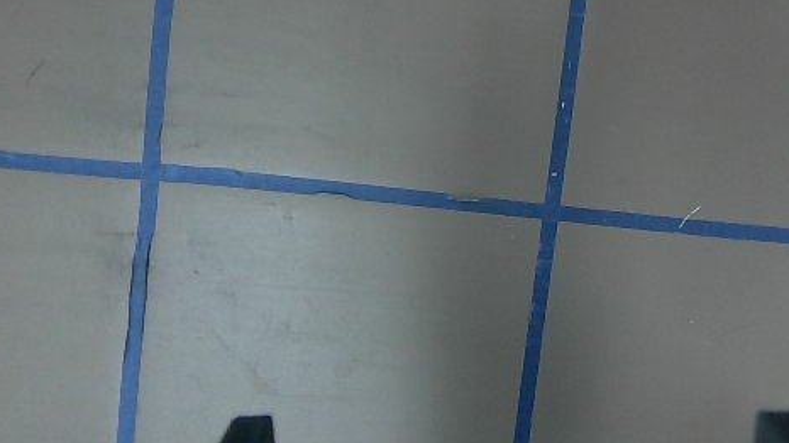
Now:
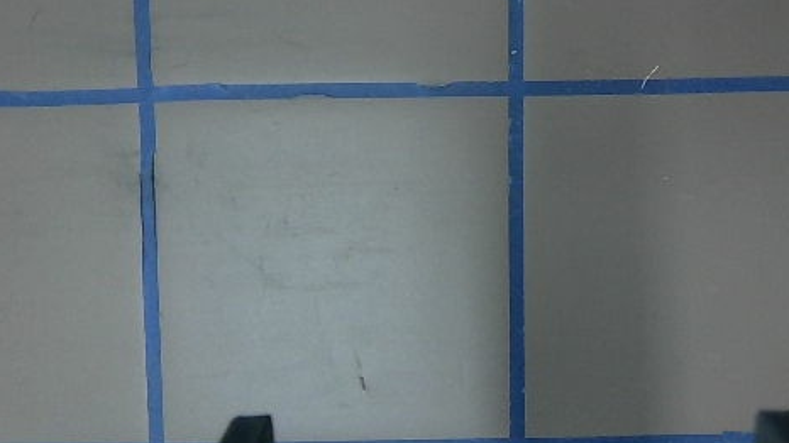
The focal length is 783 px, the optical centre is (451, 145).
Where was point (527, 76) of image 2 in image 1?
[564, 201]
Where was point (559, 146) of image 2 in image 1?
[587, 277]
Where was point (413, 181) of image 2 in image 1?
[430, 297]
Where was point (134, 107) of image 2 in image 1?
[136, 184]
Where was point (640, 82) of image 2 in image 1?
[679, 220]
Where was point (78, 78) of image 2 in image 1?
[76, 145]
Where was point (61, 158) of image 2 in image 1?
[46, 230]
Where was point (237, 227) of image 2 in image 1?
[234, 325]
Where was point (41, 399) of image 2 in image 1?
out of view
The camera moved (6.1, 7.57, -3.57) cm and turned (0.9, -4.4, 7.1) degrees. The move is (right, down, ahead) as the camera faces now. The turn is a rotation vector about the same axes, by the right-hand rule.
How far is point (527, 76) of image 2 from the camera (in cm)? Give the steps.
Same point in image 1: (564, 201)
Lens distortion: small
Corrected for the turn = (564, 201) rotated by (-0.9, 4.4, -7.1) degrees = (633, 196)
Disparity in y = 196 - 76 = 120 px
Pixels from centre = 196 - 145 = 51 px
Depth = (focal length * move down - pixels from centre * move ahead) / disparity = (783 * 7.57 - 51 * (-3.57)) / 120 = (5927.31 - (-182.07)) / 120 = 6109.38 / 120 = 50.9 cm
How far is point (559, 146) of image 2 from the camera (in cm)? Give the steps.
Same point in image 1: (587, 277)
Lens distortion: small
Corrected for the turn = (587, 277) rotated by (-0.9, 4.4, -7.1) degrees = (667, 270)
Disparity in y = 270 - 146 = 124 px
Pixels from centre = 270 - 145 = 125 px
Depth = (focal length * move down - pixels from centre * move ahead) / disparity = (783 * 7.57 - 125 * (-3.57)) / 124 = (5927.31 - (-446.25)) / 124 = 6373.56 / 124 = 51.4 cm
